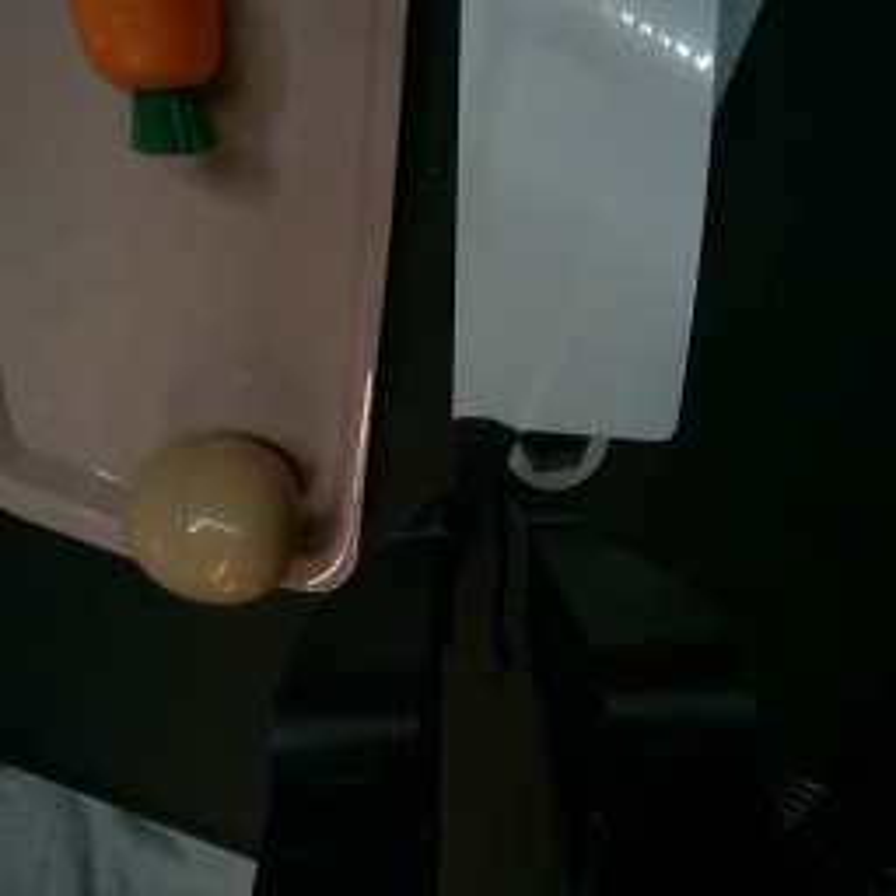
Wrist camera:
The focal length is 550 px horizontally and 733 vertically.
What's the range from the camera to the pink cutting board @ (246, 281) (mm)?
169 mm
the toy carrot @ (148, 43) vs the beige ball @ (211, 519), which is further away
the beige ball
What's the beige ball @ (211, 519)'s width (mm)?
53 mm
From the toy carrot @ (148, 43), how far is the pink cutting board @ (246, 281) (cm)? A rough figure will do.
5 cm
